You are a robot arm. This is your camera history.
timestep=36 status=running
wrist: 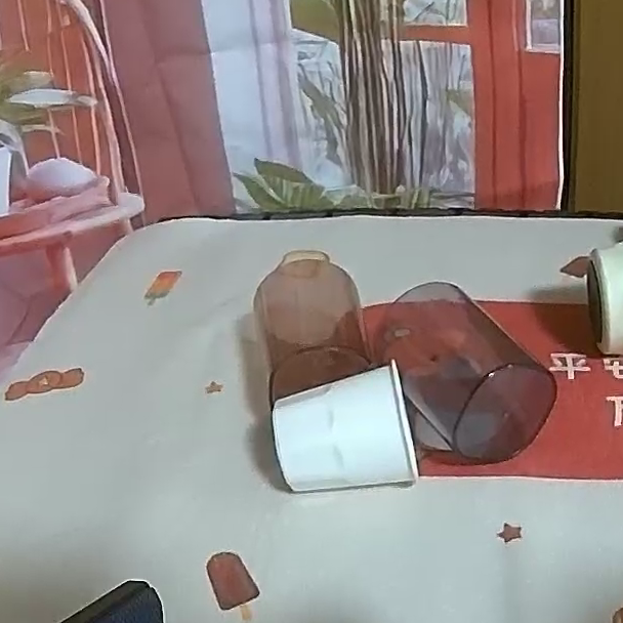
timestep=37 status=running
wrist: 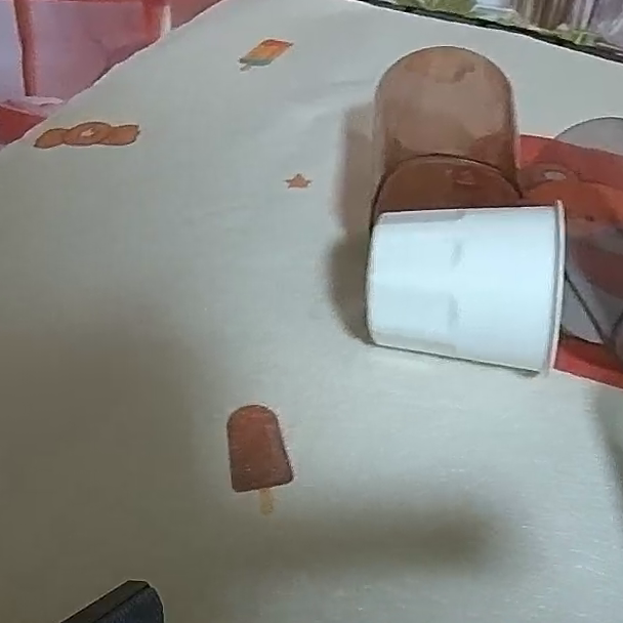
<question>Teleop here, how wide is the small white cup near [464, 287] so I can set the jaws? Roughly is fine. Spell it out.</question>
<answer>Three inches.</answer>
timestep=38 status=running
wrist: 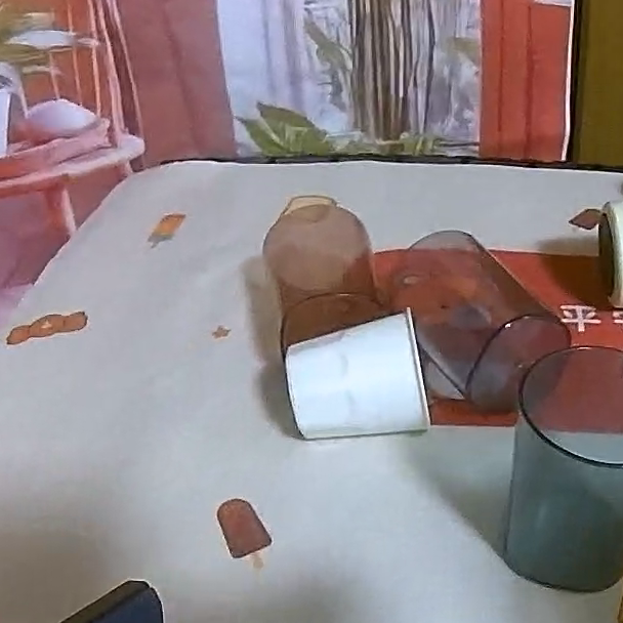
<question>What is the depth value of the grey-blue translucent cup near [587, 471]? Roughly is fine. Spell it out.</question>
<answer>Eleven inches.</answer>
